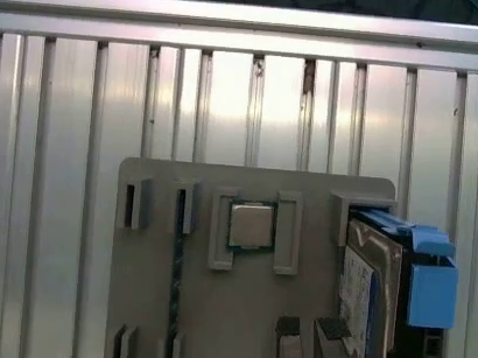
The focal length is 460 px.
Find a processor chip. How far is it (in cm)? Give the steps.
Position in the image: (251, 224)
Edges: (250, 203), (250, 248)
Size in the image = 248 − 203 = 45 px
True size ≈ 3.3 cm
Distance from the camera = focal length × true size / size in the image = 460 × 3.3 / 45 = 33.7 cm
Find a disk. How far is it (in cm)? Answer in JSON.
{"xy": [364, 283], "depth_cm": 25.8}
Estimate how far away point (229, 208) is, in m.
0.336
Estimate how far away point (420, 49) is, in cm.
36.1
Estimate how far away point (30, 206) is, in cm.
34.9
